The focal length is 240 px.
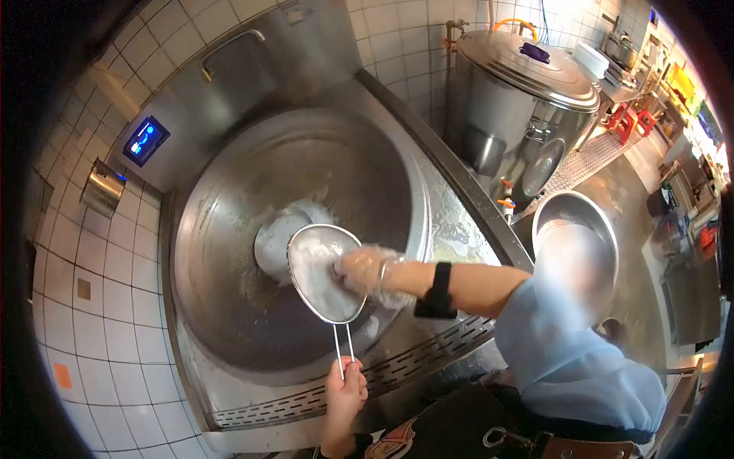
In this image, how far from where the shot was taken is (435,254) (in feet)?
1.756

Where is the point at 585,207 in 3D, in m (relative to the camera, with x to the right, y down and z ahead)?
(1.203, -0.200, 0.962)

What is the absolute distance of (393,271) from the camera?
0.328m

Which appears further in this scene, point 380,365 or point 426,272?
point 380,365

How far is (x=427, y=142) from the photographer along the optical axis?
61.8 centimetres

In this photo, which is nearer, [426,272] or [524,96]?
[426,272]

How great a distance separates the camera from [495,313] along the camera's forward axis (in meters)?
0.265

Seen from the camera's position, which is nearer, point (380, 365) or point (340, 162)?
point (380, 365)

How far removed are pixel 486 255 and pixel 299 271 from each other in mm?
413

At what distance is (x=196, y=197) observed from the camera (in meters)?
0.691

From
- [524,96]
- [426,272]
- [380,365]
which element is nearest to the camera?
[426,272]

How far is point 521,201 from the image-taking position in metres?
1.103

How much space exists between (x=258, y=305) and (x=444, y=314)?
0.624 m

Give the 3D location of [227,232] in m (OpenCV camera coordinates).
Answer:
(-0.594, -0.036, 0.775)

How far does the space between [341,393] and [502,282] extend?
10.84 inches

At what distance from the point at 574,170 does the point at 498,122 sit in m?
1.134

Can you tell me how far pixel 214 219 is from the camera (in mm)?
752

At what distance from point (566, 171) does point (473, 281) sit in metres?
1.693

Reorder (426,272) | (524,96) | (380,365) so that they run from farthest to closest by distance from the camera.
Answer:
(524,96) → (380,365) → (426,272)

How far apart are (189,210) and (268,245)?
1.208 feet

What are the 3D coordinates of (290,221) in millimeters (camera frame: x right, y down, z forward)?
(-313, -71, 786)

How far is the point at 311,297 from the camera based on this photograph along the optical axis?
1.220ft

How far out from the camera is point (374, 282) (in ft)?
1.130
